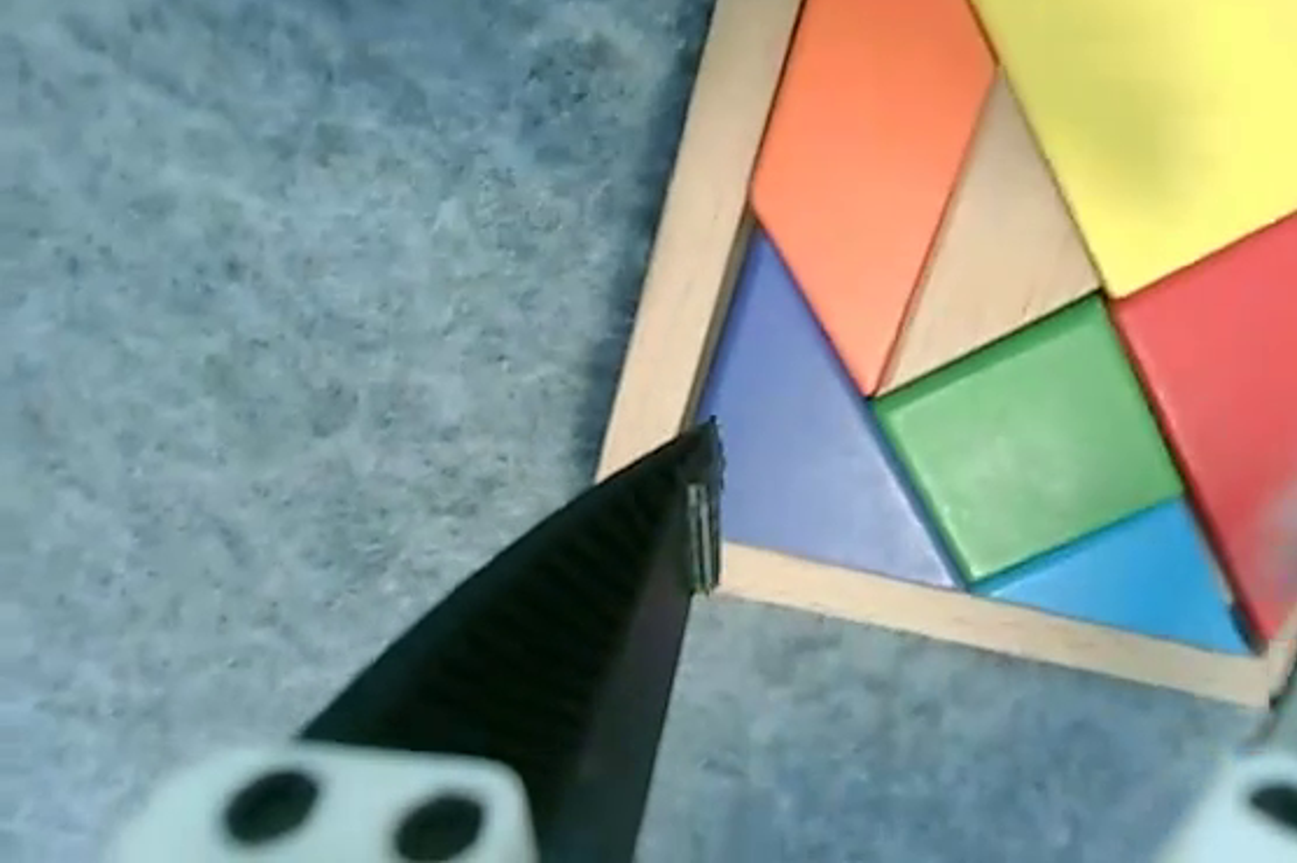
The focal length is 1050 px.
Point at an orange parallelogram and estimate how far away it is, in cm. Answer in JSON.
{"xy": [875, 138], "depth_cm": 13.8}
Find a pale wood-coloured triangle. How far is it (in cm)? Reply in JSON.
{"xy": [1006, 246], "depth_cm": 14.3}
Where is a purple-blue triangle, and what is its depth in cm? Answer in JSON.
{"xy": [803, 455], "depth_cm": 15.5}
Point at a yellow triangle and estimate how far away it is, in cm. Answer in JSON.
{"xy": [1169, 47], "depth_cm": 13.4}
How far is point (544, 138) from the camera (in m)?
0.14
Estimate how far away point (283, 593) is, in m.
0.17
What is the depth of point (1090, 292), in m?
0.15
